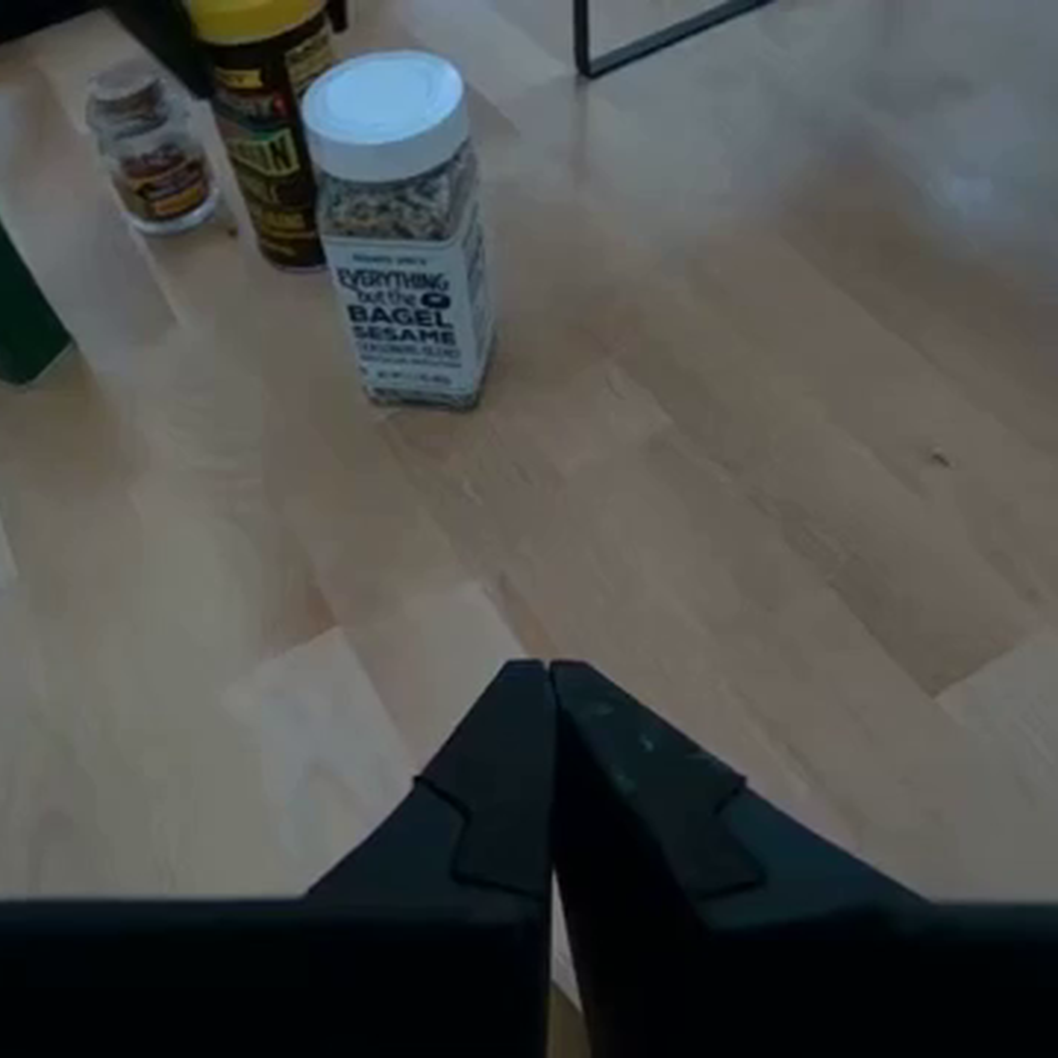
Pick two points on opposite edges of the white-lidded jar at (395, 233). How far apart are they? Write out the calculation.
Real size: about 4.7 cm
Endpoints: (324, 243), (481, 221)
Apparent size = sqrt((481 - 324)^2 + (243 - 221)^2) = 159 px
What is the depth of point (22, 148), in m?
0.472
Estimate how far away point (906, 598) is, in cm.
27.4
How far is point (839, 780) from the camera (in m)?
0.247
